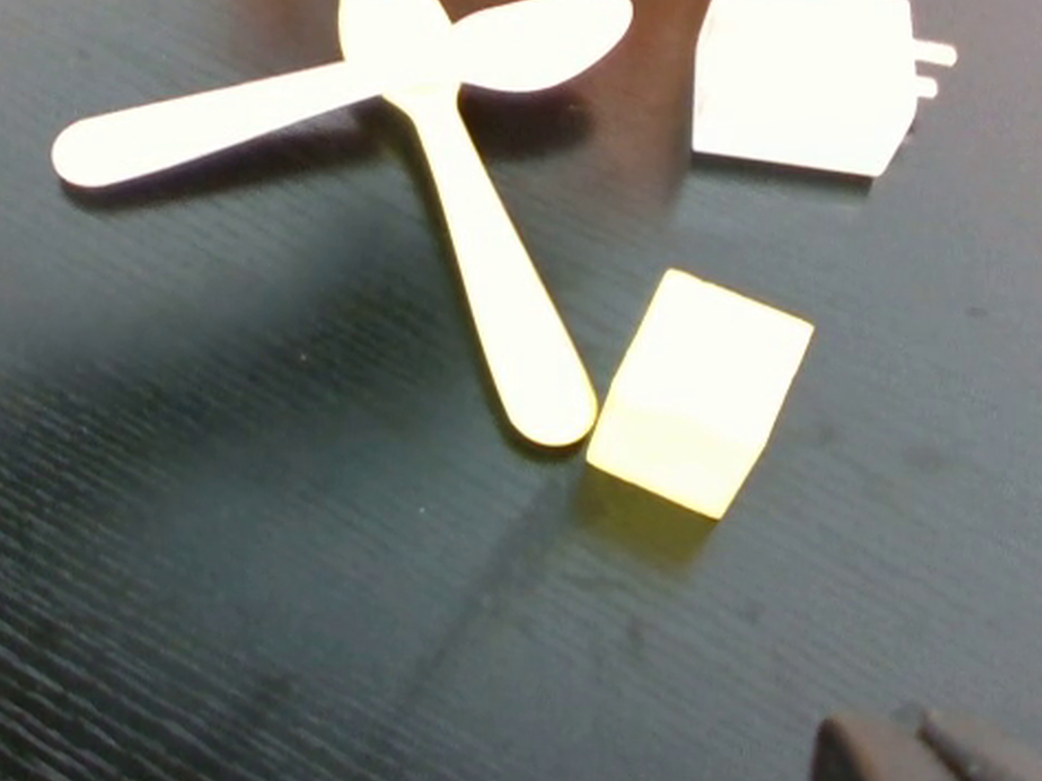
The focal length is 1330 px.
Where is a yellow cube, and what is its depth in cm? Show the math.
Location: (706, 370)
Edges: (655, 491), (740, 295)
Size in pixels = √((740 - 655)² + (491 - 295)²) = 214 px
Physical size ≈ 4.9 cm
Distance from the camera = focal length · physical size / size in pixels = 1330 · 4.9 / 214 = 30.5 cm
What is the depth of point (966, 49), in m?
0.405
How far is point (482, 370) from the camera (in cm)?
33.7
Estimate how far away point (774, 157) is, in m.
0.375
